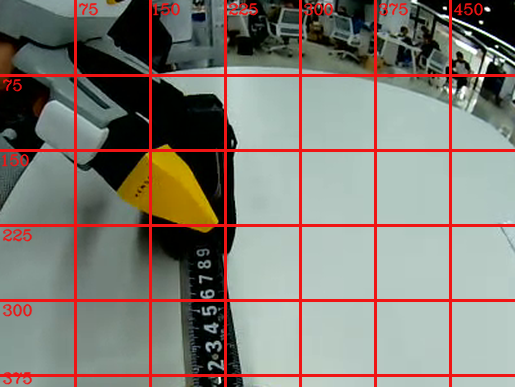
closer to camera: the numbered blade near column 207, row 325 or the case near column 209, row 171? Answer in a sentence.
Comparing the numbered blade near column 207, row 325 with the case near column 209, row 171, the nearer to the camera is the numbered blade.
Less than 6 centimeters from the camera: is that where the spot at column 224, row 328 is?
no
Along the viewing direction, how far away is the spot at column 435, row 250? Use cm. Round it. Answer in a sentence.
From the viewpoint of this photo, the spot at column 435, row 250 is 20 centimeters away.
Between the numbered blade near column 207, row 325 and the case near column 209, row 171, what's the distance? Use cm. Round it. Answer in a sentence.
Measured point to point, the numbered blade near column 207, row 325 and the case near column 209, row 171 are 8 centimeters apart.
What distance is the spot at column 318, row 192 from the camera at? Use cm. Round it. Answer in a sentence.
By my estimate, the spot at column 318, row 192 is 23 centimeters from the camera.
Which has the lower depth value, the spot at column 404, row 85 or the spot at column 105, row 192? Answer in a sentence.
In the depth comparison of the spot at column 404, row 85 and the spot at column 105, row 192, the closer one is the spot at column 105, row 192.
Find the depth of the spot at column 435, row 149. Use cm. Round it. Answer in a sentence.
The picture puts the spot at column 435, row 149 at a depth of 35 centimeters.
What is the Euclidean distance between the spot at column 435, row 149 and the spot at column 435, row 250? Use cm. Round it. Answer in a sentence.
The segment joining the spot at column 435, row 149 and the spot at column 435, row 250 has a length of 22 centimeters.
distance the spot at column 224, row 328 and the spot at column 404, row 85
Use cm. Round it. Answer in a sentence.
The spot at column 404, row 85 lies at a distance from the spot at column 224, row 328 of about 443 centimeters.
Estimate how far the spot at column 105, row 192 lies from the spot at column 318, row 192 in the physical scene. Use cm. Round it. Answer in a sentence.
A straight line from the spot at column 318, row 192 to the spot at column 105, row 192 would be 19 centimeters long.
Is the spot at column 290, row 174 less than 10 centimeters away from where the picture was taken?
no
